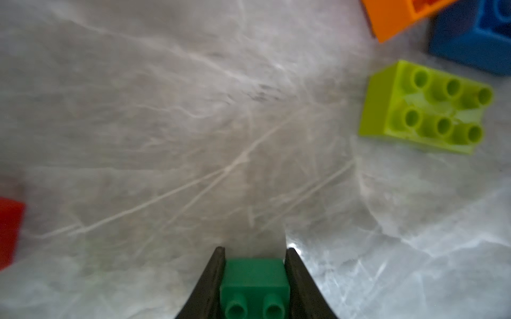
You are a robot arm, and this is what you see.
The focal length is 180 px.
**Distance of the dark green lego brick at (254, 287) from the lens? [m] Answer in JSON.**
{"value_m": 0.076}

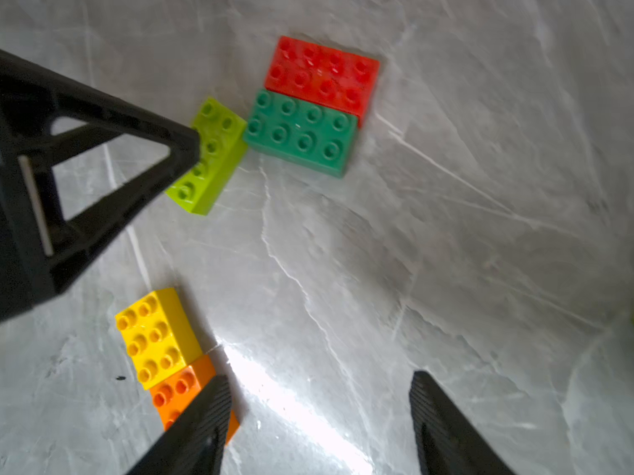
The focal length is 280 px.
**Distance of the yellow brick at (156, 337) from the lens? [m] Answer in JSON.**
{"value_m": 0.174}

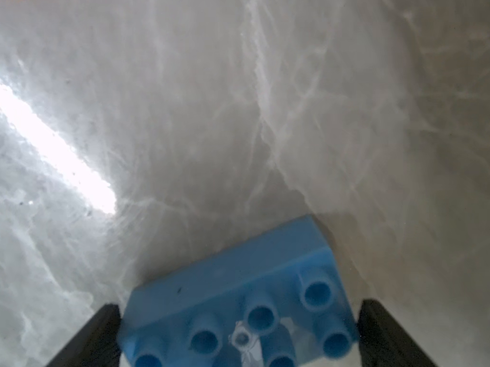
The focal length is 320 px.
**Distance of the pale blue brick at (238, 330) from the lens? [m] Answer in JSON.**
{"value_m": 0.089}

